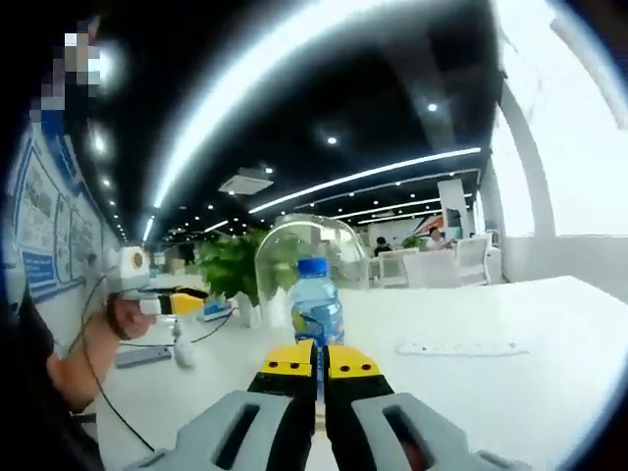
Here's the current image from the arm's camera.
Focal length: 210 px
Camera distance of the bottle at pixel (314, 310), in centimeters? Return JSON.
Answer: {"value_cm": 24.6}
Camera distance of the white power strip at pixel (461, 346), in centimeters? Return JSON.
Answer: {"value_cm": 32.3}
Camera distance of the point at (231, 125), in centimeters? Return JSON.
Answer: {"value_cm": 236.6}
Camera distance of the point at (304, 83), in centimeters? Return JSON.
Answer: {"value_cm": 188.6}
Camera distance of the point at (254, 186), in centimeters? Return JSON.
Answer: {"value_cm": 405.8}
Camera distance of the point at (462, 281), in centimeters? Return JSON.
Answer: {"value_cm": 167.3}
